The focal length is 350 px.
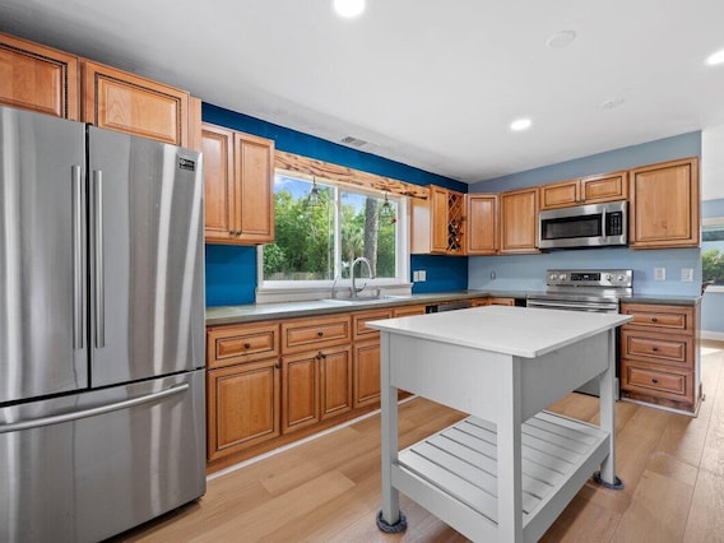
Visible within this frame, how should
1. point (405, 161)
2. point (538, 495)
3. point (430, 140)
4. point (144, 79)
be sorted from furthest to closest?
point (405, 161) > point (430, 140) > point (144, 79) > point (538, 495)

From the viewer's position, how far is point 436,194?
4.06m

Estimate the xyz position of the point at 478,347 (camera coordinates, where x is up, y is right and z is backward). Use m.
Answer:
(-0.27, 0.42, -1.26)

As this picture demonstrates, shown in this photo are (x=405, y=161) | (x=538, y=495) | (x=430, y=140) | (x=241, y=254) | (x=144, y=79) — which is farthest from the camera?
(x=405, y=161)

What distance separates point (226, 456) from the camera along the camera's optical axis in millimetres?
2057

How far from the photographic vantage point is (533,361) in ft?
4.38

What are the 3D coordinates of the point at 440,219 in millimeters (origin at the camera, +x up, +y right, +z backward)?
(607, 915, -4105)

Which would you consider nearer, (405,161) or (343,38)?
(343,38)

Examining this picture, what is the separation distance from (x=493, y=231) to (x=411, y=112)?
2.20m

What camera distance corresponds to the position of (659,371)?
305 cm

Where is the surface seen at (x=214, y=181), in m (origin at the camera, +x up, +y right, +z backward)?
(0.60, -0.98, -2.25)

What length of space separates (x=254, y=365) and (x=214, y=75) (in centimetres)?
187

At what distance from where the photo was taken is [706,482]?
1981 mm

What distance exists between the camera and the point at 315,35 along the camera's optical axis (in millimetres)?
1831

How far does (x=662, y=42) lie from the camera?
6.47 feet

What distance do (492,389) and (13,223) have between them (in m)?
1.88

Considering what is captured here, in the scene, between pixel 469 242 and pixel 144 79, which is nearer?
pixel 144 79

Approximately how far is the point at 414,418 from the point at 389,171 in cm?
257

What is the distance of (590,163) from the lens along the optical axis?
3915 millimetres

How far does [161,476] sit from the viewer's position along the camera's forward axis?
1616mm

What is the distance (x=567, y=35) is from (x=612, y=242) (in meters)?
2.35

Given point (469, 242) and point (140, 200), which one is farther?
point (469, 242)

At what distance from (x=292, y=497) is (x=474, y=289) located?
3.77 metres
